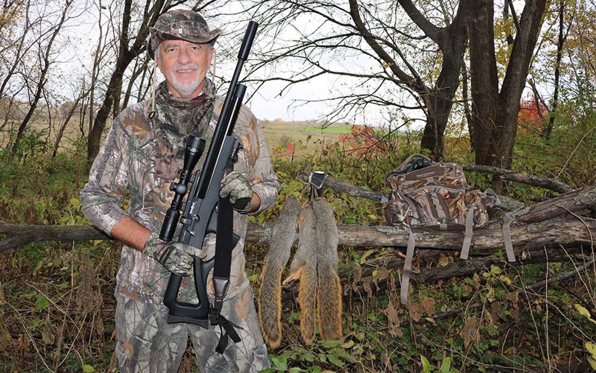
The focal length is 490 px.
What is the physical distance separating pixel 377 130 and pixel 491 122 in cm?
248

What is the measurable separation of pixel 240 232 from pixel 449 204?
6.22 ft

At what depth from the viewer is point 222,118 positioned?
302cm

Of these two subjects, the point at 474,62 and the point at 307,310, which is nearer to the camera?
the point at 307,310

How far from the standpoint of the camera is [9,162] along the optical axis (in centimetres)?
1266

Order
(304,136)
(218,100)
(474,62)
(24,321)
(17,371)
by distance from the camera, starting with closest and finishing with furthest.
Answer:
(218,100)
(17,371)
(24,321)
(474,62)
(304,136)

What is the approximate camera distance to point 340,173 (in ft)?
31.4

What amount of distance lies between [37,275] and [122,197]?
4247 mm

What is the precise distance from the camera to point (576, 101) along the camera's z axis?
28.3 ft

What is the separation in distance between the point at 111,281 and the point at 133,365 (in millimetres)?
3482

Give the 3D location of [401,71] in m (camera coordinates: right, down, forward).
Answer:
(2.26, -2.51, 10.81)

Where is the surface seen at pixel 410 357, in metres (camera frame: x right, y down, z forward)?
(1.16, 1.76, 5.08)

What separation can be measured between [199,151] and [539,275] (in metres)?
4.29

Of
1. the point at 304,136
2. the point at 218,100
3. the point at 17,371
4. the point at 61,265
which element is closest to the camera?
the point at 218,100

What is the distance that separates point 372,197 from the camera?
16.0 feet

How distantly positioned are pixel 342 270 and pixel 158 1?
10.5 meters

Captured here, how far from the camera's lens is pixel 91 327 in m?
5.15

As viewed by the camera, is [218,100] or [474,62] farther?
[474,62]

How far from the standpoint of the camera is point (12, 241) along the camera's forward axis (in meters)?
4.07

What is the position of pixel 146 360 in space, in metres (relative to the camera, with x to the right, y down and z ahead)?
(-0.93, 1.07, 3.02)

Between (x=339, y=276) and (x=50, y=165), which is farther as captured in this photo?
(x=50, y=165)

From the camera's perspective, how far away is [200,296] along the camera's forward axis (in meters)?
2.95

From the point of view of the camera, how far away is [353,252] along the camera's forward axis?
684 centimetres
